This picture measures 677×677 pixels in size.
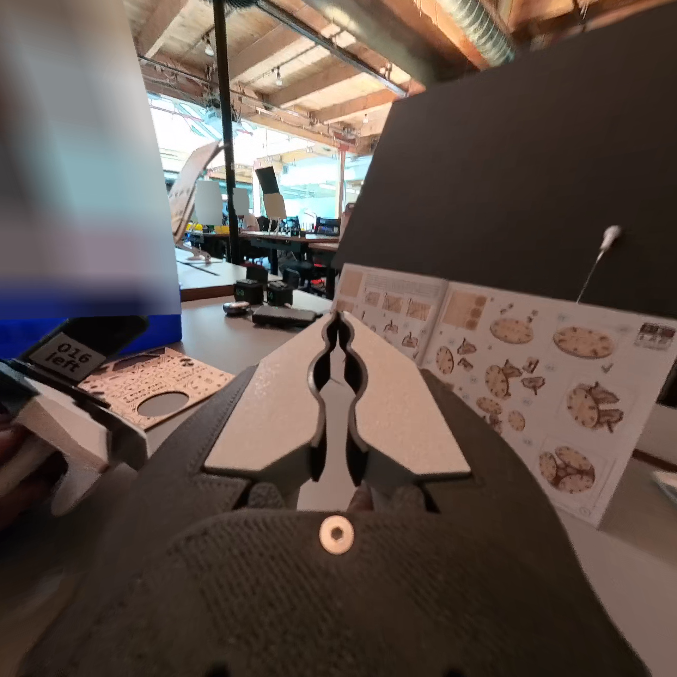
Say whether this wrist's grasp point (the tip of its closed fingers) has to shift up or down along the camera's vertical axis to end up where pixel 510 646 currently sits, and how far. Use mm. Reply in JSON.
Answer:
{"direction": "down", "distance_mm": 56}

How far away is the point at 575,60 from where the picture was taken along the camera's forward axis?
0.291 metres

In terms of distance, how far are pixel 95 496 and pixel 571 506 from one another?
38.4cm

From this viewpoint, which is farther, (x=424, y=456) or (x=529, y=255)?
(x=529, y=255)

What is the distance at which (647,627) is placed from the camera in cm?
16.8

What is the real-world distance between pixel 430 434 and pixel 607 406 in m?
0.248

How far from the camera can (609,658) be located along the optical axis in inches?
1.57

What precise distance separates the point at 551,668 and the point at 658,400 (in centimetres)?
186.5

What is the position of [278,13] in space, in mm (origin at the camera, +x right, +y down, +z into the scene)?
(-653, -3507, 3065)

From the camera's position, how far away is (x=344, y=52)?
12.186 feet

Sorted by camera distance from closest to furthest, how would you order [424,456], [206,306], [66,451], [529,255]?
[424,456] → [66,451] → [529,255] → [206,306]

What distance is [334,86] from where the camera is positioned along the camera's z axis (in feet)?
15.992

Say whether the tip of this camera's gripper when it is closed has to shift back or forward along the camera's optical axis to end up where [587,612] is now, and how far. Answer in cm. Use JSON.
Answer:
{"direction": "back", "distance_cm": 10.8}

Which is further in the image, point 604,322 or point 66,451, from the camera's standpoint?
point 604,322

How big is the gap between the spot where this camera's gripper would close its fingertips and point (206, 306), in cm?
66.2

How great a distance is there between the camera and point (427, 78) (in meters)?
3.350

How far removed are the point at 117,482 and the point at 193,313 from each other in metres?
0.484

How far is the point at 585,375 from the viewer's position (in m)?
0.237

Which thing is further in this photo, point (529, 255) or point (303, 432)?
point (529, 255)

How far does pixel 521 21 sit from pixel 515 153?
4738 mm

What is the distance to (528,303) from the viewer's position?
269 millimetres

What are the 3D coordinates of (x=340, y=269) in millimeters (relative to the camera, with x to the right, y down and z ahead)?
(3, -111, 455)

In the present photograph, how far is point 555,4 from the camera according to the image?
2935 mm

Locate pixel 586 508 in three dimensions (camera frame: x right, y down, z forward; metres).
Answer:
(0.198, 0.136, 0.227)

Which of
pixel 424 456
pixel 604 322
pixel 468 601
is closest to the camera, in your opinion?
pixel 468 601

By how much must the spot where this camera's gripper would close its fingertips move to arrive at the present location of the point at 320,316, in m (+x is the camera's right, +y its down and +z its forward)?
(-0.040, -0.035, 0.470)

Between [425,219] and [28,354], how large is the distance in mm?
426
